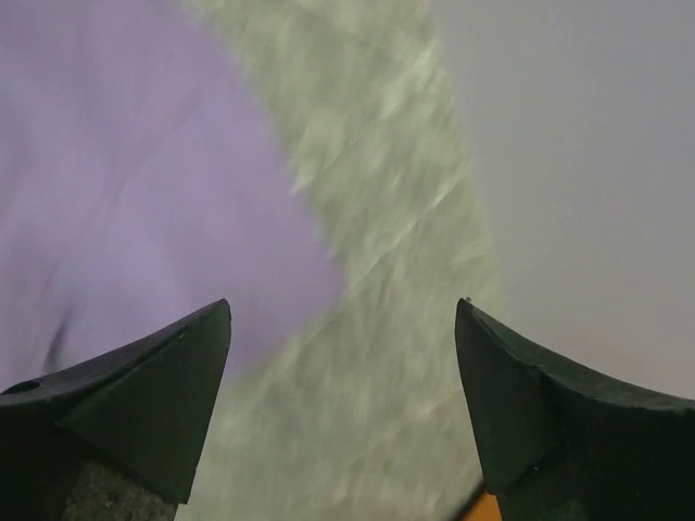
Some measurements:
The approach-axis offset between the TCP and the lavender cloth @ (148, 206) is 114 mm.
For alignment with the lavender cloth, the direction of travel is left.
